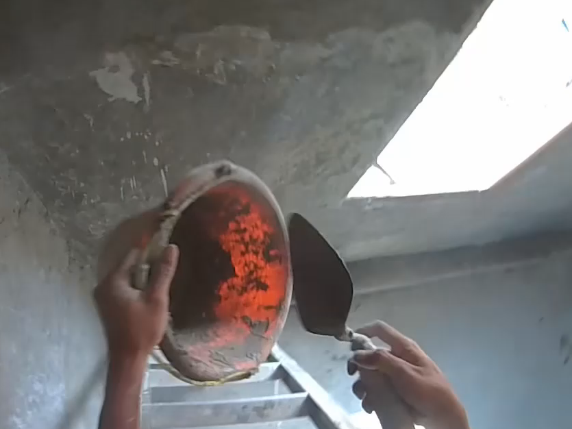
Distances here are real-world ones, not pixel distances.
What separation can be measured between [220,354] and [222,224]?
8.19 inches

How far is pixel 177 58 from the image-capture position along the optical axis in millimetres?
685

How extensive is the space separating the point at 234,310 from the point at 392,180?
1.108 metres

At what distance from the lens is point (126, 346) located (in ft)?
1.223

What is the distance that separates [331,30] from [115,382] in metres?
0.645

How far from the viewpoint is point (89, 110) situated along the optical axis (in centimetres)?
75.0

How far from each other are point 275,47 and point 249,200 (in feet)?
0.971

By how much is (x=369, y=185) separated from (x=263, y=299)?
1016mm

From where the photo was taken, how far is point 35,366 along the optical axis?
86.5 cm

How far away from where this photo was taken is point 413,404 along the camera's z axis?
0.397 m

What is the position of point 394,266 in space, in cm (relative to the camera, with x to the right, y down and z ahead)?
(64.7, 28.4, 241.5)

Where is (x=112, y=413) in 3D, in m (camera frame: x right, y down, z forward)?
(-0.162, 0.195, 0.354)

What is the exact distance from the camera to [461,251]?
2.558m

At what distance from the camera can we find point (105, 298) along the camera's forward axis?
0.390 m

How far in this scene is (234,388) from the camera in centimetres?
211.6

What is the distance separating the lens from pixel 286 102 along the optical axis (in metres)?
0.887

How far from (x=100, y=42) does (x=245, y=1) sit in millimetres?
241

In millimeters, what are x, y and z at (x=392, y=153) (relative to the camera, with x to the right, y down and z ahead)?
(429, -240, 1626)
